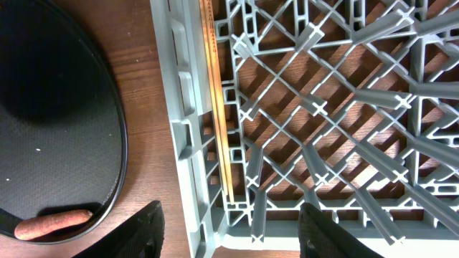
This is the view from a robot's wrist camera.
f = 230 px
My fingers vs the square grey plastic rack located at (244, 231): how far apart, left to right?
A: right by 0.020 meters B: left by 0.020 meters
A: right by 0.020 meters
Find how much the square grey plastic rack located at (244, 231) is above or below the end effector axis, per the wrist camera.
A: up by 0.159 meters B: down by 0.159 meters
B: down by 0.159 meters
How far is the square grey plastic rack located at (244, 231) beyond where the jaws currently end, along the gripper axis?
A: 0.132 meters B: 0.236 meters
A: 0.132 meters
